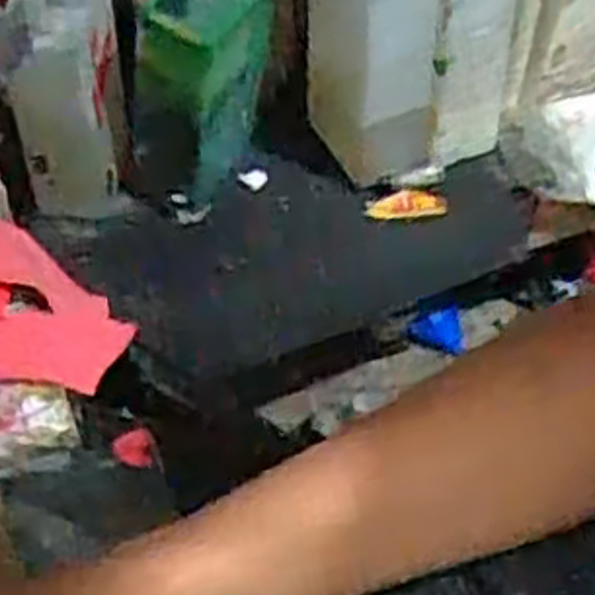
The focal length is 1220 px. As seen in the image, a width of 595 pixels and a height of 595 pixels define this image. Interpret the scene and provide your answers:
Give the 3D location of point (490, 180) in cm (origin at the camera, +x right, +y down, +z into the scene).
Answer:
(15.1, -9.2, 98.4)

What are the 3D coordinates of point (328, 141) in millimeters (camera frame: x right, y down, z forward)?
(22, -113, 890)

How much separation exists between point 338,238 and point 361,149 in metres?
0.081

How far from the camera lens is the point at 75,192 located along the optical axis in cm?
87.4

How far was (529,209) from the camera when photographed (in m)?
0.951

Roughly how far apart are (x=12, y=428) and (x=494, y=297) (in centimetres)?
69.5

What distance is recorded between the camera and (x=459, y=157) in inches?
37.65

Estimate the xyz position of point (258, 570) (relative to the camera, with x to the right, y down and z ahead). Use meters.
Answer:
(-0.013, 0.092, 0.411)

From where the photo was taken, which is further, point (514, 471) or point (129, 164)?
point (129, 164)

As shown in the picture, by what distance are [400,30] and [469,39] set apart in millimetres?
55

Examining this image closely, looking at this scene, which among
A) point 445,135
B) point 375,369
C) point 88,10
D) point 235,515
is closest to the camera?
point 235,515

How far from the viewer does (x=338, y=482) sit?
42.3cm

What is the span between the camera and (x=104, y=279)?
937 mm

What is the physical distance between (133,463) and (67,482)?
28 millimetres

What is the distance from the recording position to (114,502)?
49.2 centimetres

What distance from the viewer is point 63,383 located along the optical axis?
0.510 m

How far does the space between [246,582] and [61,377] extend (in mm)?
144

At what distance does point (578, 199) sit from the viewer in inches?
37.05

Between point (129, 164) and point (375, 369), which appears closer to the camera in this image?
point (129, 164)

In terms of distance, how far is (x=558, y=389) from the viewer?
1.443 feet

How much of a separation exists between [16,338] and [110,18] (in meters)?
0.369

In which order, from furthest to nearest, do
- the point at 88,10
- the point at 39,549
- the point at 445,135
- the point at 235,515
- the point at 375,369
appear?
the point at 375,369
the point at 445,135
the point at 88,10
the point at 39,549
the point at 235,515
